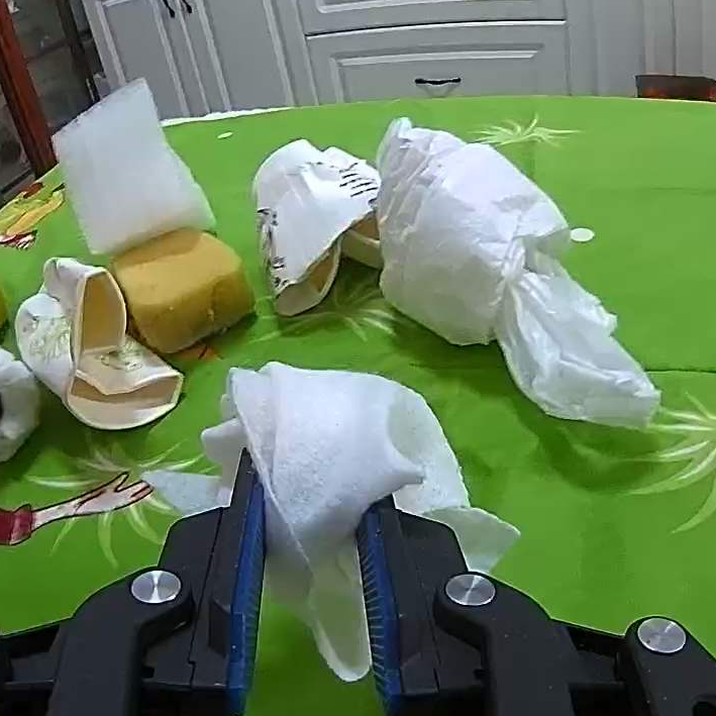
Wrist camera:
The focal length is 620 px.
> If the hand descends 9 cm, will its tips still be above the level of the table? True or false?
false
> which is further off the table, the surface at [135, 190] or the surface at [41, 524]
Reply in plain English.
The surface at [135, 190] is higher.
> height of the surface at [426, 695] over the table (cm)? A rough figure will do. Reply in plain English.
Its height is 8 cm.
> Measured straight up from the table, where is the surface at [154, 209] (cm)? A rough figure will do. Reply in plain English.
Its height is 5 cm.
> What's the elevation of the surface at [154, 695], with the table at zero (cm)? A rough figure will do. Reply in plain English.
It's 9 cm up.
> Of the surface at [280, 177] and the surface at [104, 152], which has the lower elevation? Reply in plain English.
It's the surface at [280, 177].
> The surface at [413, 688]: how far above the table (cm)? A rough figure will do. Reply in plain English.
Its height is 8 cm.
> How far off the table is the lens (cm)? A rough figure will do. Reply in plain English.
It's 16 cm up.
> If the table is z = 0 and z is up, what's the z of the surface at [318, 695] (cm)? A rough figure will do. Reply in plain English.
It's 0 cm up.
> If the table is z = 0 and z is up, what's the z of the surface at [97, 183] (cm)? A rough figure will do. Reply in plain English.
Its height is 7 cm.
